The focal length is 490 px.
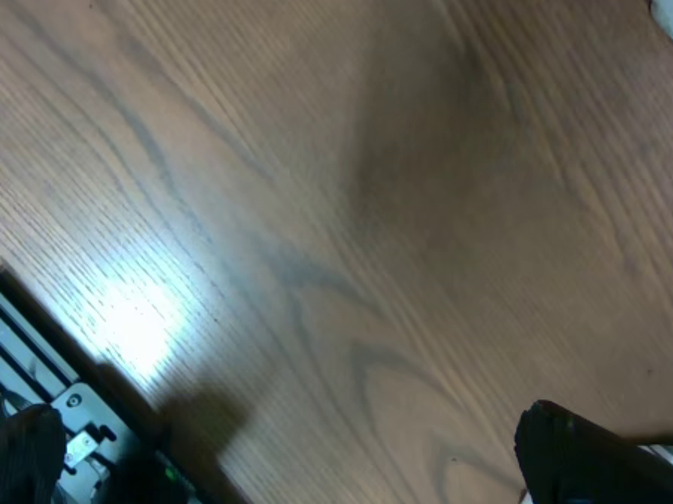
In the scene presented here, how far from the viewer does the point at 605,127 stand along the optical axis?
1.362 feet

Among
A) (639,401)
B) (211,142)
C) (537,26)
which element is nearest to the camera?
(211,142)

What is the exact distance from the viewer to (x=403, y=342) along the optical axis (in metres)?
0.405

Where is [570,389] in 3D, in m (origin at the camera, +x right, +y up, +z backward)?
(0.201, -0.119, -0.433)

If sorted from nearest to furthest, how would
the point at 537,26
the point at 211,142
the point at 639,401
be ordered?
the point at 211,142 → the point at 537,26 → the point at 639,401

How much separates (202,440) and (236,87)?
0.284 m

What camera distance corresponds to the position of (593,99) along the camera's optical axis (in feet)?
1.348

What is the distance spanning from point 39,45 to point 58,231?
13.9 cm

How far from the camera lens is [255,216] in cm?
37.7

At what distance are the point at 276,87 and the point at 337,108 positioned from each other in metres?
0.050

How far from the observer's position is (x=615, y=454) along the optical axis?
74mm

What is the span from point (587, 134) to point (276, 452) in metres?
0.365

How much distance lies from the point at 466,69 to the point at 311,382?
27.9 centimetres

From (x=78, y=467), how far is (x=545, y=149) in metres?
0.437

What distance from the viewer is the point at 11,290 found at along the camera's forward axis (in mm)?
351

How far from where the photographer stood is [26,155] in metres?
0.345

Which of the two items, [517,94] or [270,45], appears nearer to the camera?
[270,45]

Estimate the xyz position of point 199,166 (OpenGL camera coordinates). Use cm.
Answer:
(-10.6, 6.6, -36.6)

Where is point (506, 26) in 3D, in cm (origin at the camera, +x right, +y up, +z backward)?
(13.3, 17.8, -39.4)

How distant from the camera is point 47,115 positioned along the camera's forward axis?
34.5 centimetres

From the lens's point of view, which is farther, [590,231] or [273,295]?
[590,231]

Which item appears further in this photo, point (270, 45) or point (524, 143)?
point (524, 143)

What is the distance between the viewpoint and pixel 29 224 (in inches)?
13.81
